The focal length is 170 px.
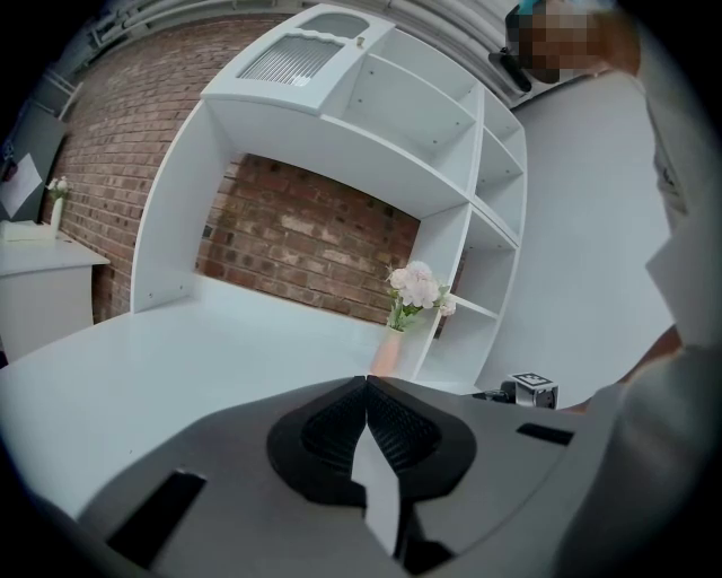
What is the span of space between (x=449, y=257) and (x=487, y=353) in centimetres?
36.7

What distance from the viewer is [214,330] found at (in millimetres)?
326

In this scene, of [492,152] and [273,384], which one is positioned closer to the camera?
[273,384]

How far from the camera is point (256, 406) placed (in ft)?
0.198

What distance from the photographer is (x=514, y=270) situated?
1.521ft

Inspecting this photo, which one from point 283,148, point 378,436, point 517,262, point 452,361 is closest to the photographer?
point 378,436

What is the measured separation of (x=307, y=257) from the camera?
22.84 inches

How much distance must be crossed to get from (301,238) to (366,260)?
24.7 centimetres

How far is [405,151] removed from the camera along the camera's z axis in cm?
30.9

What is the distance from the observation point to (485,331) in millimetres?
502

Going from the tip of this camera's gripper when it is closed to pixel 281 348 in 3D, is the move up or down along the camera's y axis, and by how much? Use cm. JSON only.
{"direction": "down", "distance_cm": 8.9}

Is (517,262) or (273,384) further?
(517,262)

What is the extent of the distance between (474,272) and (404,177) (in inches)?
17.88

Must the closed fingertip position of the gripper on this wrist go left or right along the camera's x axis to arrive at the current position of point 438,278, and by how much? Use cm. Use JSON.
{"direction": "right", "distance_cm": 18.9}

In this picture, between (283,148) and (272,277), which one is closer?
(283,148)

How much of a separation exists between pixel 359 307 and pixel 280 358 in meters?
0.370

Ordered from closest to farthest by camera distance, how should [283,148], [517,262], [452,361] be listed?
[283,148]
[517,262]
[452,361]

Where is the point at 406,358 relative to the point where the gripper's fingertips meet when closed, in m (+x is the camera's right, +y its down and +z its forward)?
(0.110, 0.133, 0.332)

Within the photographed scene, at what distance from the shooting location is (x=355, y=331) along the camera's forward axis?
58.5 cm

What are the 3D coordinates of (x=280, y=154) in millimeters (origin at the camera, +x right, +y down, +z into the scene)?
(-248, -407, 398)

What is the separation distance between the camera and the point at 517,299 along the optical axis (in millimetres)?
615

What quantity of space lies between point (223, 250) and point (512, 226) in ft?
3.387

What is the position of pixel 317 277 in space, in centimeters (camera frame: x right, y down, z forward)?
(-16.6, -4.8, 60.1)

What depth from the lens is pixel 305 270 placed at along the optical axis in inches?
23.02

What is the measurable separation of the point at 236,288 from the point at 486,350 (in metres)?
0.828

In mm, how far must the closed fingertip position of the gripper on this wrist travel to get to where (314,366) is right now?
305

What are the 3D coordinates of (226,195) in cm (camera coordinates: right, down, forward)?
(-48.6, -33.5, 46.1)
